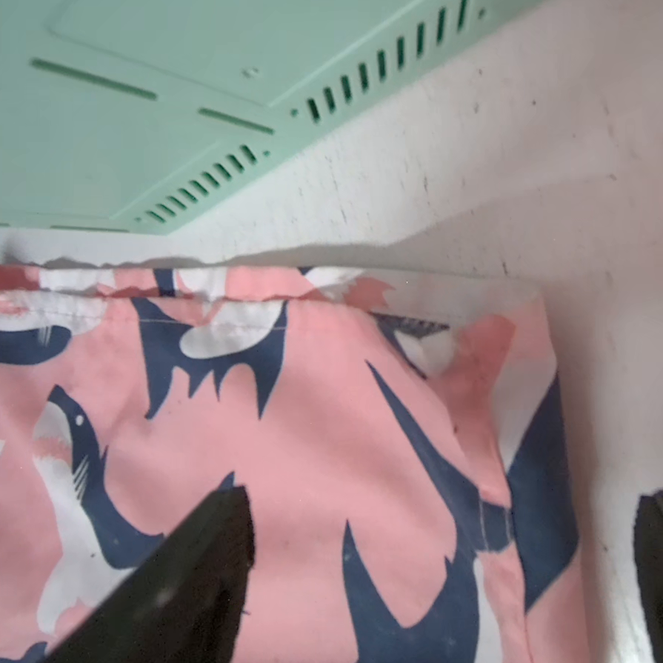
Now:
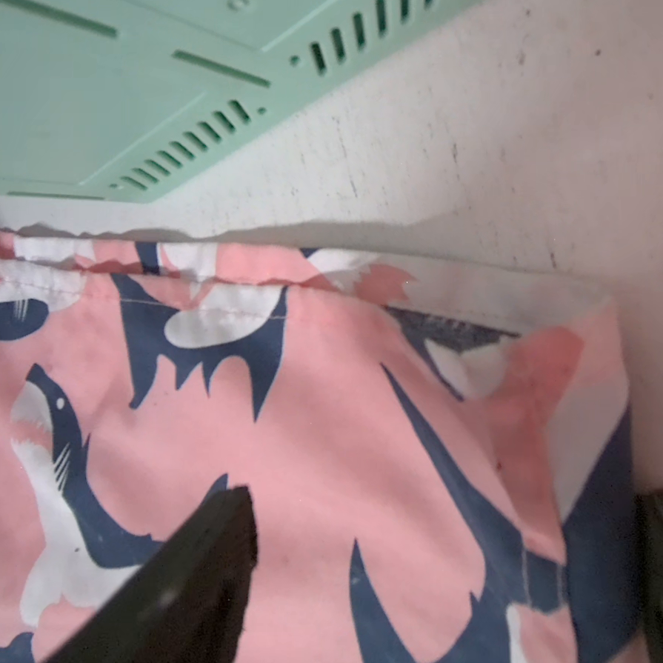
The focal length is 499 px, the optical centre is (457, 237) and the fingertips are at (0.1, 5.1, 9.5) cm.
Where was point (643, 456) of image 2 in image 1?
[572, 418]
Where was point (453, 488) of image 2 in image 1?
[427, 462]
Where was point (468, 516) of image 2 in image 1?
[439, 484]
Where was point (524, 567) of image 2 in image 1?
[481, 516]
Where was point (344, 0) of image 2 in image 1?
[333, 66]
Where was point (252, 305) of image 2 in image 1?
[257, 319]
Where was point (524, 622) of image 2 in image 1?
[485, 568]
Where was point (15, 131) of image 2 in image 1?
[66, 174]
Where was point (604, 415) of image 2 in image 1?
[536, 384]
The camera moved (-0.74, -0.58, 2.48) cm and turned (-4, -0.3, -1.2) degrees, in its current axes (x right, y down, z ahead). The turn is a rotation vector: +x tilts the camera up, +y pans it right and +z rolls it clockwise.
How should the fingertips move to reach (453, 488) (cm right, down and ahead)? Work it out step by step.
Match in image 1: (427, 462)
Lens distortion: small
Corrected for the turn = (427, 462) rotated by (4, 0.3, 1.2) degrees = (426, 421)
Parallax in y = 421 − 488 = -67 px
Pixels from centre = 421 − 237 = 184 px
Depth = (focal length × move down − pixels from centre × move ahead) ÷ parallax = (499 × (-0.58) − 184 × 2.48) ÷ (-67) = (-289.42 − 456.32) ÷ (-67) = -745.74 ÷ (-67) = 11.1 cm
Right of the camera ≈ -0.1 cm
Down from the camera ≈ 5.2 cm
Offset = (right, down, depth) − fingertips = (-0.1, 5.2, 11.1) − (0.1, 5.1, 9.5) = (-0.2, 0.1, 1.6) cm
Is that point where the fingertips would close? maybe
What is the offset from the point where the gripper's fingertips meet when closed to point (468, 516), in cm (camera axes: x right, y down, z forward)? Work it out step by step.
Match in image 1: (439, 484)
Lens distortion: small
Corrected for the turn = (439, 484) rotated by (4, 0.3, 1.2) degrees = (437, 442)
Parallax in y = 442 − 516 = -74 px
Pixels from centre = 442 − 237 = 205 px
Depth = (focal length × move down − pixels from centre × move ahead) ÷ parallax = (499 × (-0.58) − 205 × 2.48) ÷ (-74) = (-289.42 − 508.4) ÷ (-74) = -797.82 ÷ (-74) = 10.8 cm
Right of the camera ≈ 0.3 cm
Down from the camera ≈ 5.6 cm
Offset = (right, down, depth) − fingertips = (0.3, 5.6, 10.8) − (0.1, 5.1, 9.5) = (0.2, 0.5, 1.3) cm
Is that point where the fingertips would close? maybe
